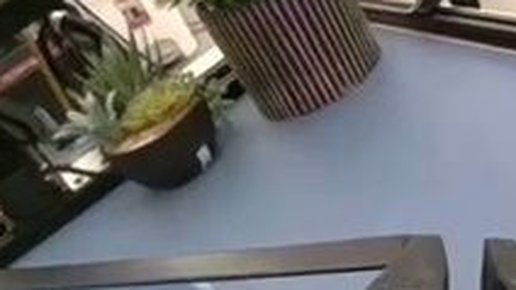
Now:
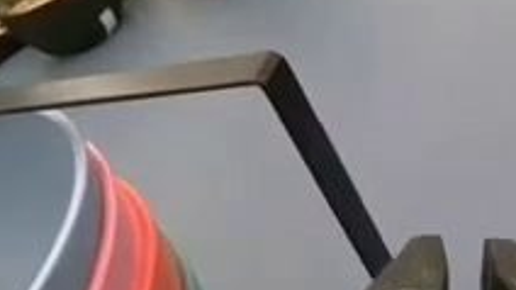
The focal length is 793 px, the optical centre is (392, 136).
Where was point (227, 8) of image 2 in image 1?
[316, 143]
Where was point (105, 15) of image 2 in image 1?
[202, 151]
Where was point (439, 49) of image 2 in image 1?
out of view
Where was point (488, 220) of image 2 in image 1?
out of view
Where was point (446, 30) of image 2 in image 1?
out of view
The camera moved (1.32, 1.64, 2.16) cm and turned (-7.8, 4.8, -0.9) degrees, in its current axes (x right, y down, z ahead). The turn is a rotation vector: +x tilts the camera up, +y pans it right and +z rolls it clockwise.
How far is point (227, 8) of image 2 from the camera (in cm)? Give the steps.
In image 1: (316, 143)
Lens distortion: small
Without the rotation = (316, 143) rotated by (7.8, -4.8, 0.9) degrees = (248, 32)
Shift in y = 32 - 8 = 24 px
Pixels from centre = 32 - 136 = -104 px
Depth = (focal length × move down - pixels from centre × move ahead) / shift = (793 × 1.64 - (-104) × 2.16) / 24 = (1300.52 - (-224.64)) / 24 = 1525.16 / 24 = 63.5 cm
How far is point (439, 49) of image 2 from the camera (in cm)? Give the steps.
In image 1: out of view, so can't triangulate
Estimated depth ≈ 47.4 cm
